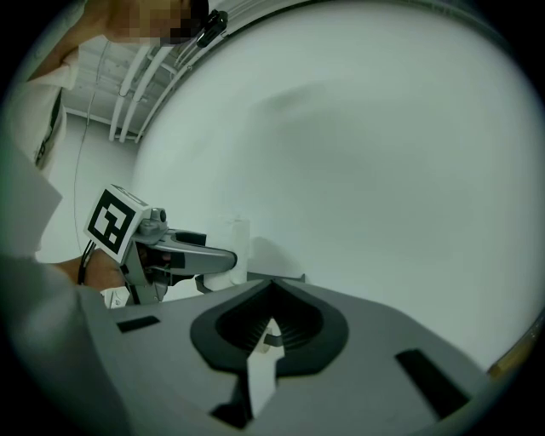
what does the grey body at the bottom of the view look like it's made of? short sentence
It looks like grey plastic.
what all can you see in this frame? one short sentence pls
A person in a white top, a gripper with a black-and-white square marker, a pale cylindrical object, a big white surface and some overhead pipes.
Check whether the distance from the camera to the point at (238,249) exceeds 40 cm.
no
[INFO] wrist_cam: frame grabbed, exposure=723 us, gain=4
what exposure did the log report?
723 us
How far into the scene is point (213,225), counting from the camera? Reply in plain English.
Estimated at 16.4 cm.
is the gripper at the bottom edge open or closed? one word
Unclear
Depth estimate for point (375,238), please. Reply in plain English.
It's 15.9 cm away.
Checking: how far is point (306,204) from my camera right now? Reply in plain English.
20.7 cm.
